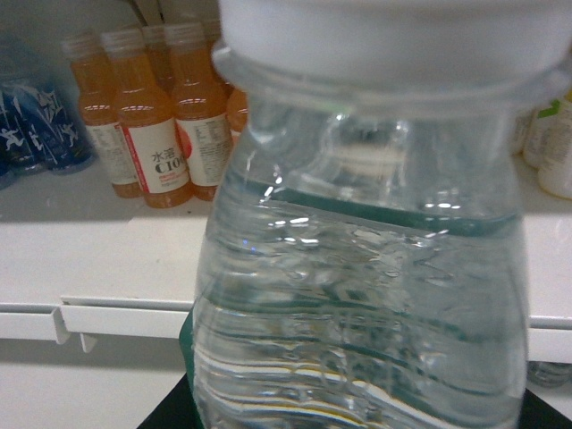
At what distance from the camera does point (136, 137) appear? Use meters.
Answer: 0.394
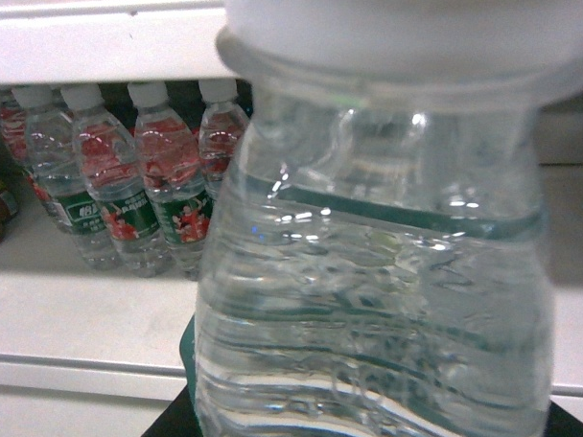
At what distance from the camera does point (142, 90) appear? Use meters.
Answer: 0.327
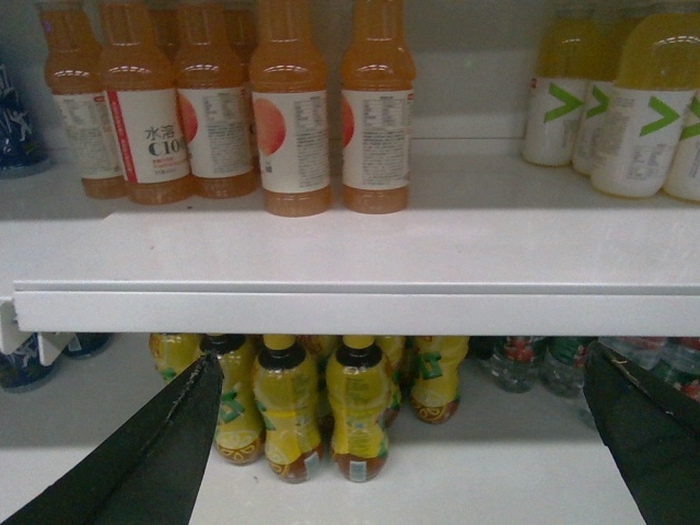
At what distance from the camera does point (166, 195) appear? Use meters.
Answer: 0.426
